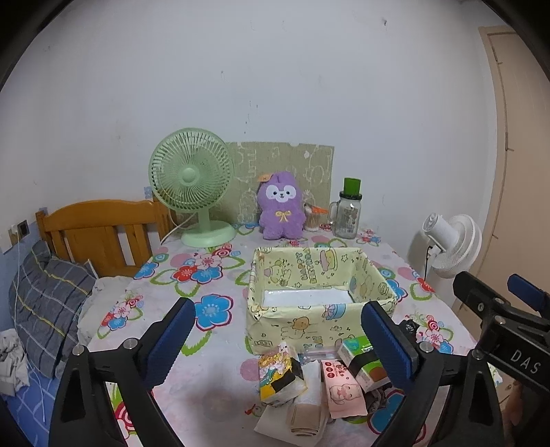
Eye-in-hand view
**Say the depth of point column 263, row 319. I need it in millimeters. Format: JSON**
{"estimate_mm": 223}

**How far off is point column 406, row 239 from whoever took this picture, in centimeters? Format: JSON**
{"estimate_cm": 82.4}

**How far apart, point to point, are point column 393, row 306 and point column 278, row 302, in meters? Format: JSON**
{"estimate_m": 0.196}

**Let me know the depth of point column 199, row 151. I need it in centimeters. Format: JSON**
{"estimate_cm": 42.9}

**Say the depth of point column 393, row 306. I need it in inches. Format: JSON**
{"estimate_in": 9.3}

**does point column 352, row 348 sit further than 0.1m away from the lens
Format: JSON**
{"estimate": true}

